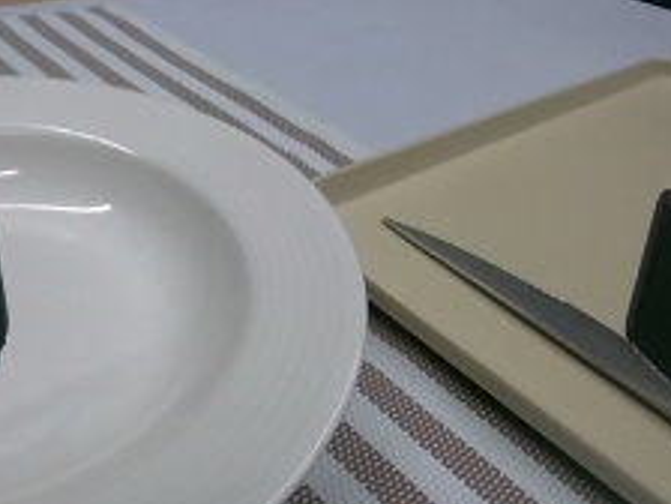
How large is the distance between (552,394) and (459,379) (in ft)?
0.09

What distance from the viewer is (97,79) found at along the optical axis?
1.074 feet

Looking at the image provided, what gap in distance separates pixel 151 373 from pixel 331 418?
6.0 cm

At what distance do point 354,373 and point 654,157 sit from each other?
284 mm

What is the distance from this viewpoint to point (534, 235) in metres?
0.28

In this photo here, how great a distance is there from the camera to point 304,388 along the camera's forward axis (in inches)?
5.84

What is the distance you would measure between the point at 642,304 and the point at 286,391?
83mm

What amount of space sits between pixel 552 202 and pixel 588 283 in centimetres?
5.9

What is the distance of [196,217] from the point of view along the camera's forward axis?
0.21 meters

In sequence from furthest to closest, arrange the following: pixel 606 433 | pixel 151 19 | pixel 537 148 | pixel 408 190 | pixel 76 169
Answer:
1. pixel 151 19
2. pixel 537 148
3. pixel 408 190
4. pixel 76 169
5. pixel 606 433

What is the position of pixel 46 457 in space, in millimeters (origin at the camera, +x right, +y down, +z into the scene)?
(-69, 49, 149)

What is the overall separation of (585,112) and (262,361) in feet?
1.05

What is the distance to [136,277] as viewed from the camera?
20.4 cm

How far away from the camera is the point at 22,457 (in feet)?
0.49

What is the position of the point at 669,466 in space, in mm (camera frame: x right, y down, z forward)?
(91, 59, 189)

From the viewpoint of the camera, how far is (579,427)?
19.4cm

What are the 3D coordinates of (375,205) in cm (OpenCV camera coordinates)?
(1.6, -1.9, 27.3)

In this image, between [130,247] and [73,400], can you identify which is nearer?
[73,400]

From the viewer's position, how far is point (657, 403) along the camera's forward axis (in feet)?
0.68

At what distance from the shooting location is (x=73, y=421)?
0.16 metres

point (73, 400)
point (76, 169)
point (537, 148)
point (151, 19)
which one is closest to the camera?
point (73, 400)

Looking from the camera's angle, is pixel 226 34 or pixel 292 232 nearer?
pixel 292 232

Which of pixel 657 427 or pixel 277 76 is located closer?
pixel 657 427
